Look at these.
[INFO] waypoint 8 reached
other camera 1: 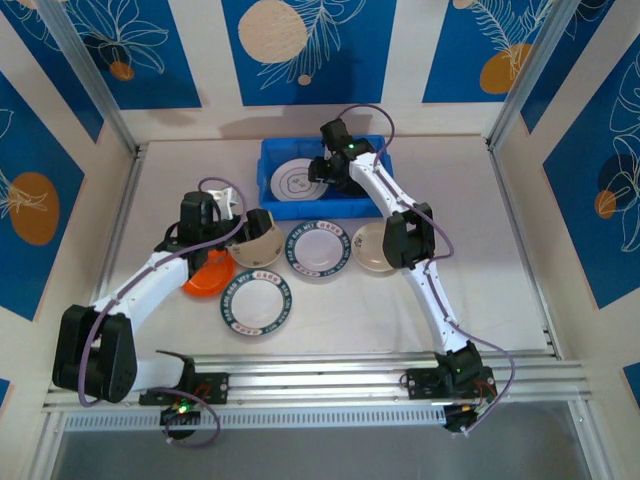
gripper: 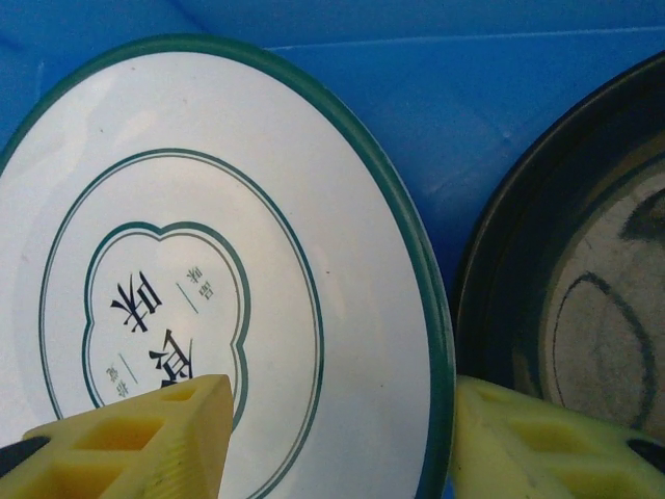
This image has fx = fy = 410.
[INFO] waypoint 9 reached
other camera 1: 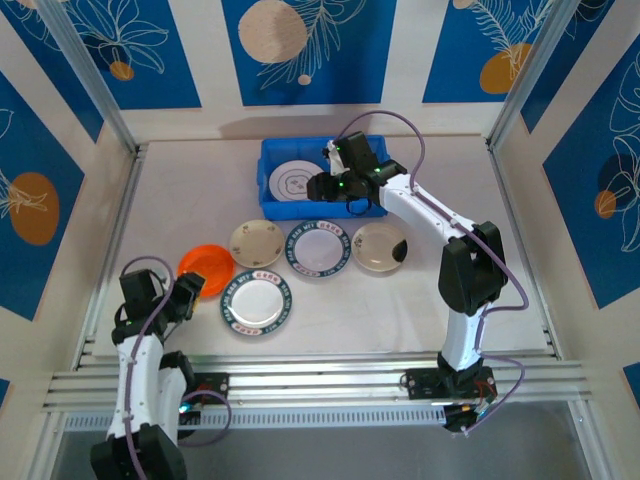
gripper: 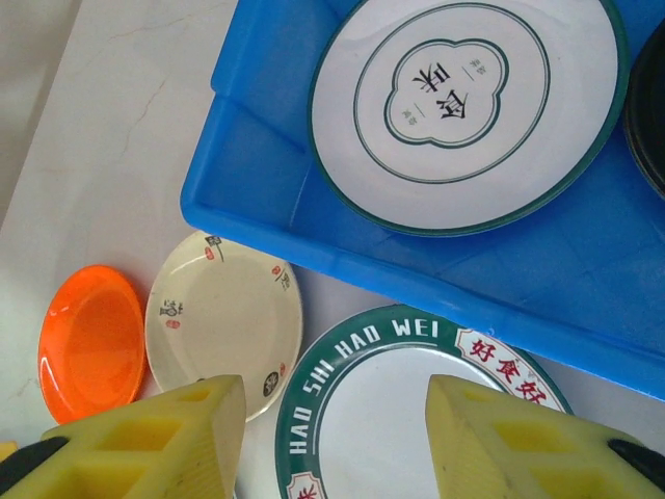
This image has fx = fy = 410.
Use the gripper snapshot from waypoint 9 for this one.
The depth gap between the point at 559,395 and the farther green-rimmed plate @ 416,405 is 1.6 inches.
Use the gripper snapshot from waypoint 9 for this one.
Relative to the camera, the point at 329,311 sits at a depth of 11.2 inches.
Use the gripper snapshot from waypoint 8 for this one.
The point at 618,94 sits 3.6 inches from the camera.
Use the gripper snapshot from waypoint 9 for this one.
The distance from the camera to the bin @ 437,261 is 10.0 inches.
